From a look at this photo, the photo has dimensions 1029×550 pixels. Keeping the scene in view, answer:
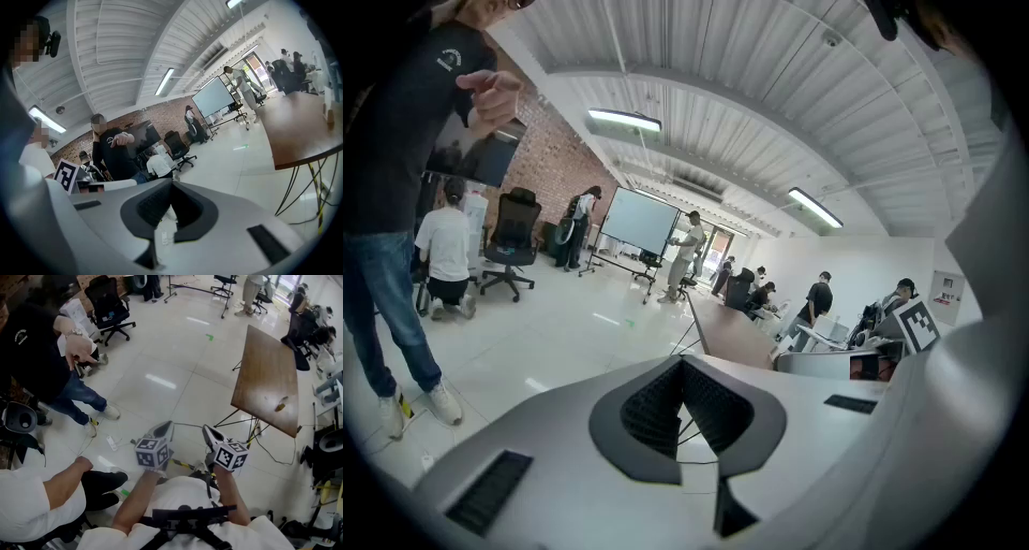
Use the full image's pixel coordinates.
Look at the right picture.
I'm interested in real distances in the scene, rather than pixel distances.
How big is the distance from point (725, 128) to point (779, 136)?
791 mm

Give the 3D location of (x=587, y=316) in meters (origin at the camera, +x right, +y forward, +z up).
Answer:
(-1.119, 1.724, -0.532)

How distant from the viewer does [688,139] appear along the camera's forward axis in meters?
2.49

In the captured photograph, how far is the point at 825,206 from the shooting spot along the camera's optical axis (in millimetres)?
2531

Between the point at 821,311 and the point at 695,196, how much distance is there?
4339 millimetres

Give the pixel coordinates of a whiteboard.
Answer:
(640, 221)

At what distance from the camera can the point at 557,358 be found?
98.7cm

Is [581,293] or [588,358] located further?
[581,293]

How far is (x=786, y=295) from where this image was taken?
398.0cm

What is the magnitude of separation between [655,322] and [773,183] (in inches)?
134.02

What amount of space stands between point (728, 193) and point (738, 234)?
160.7cm

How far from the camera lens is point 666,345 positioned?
184.6cm

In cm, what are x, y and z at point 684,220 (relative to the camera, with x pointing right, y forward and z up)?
(11.5, 626.4, 201.3)

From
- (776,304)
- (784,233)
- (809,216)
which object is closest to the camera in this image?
(809,216)

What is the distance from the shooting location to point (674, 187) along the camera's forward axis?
4403 millimetres

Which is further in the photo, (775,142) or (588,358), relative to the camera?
(775,142)

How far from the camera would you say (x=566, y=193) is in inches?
115.66

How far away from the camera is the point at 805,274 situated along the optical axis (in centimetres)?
359.0
